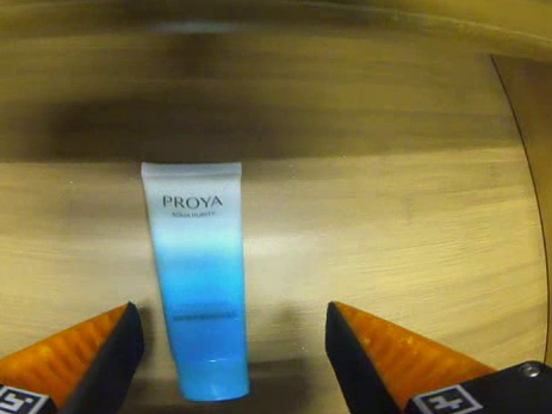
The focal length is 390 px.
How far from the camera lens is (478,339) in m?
0.202

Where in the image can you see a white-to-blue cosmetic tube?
(199, 276)

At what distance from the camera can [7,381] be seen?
0.268ft

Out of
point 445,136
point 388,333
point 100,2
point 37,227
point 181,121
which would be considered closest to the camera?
point 100,2

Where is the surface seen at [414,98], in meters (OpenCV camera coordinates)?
(0.089, -0.075, 0.228)

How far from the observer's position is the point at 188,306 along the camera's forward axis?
156 mm

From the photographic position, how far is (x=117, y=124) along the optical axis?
0.184m

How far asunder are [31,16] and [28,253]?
0.134 metres

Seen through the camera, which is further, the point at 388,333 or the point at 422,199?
the point at 422,199

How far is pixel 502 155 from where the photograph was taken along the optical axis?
0.771 ft

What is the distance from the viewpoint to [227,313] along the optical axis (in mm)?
159

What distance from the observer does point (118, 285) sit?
0.169 meters

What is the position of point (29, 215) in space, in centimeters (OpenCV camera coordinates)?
(-11.9, 0.9, 16.4)

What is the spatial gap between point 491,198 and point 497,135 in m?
0.054

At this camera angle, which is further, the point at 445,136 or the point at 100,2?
the point at 445,136

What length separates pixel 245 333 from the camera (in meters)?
0.162

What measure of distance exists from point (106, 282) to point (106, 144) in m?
0.078
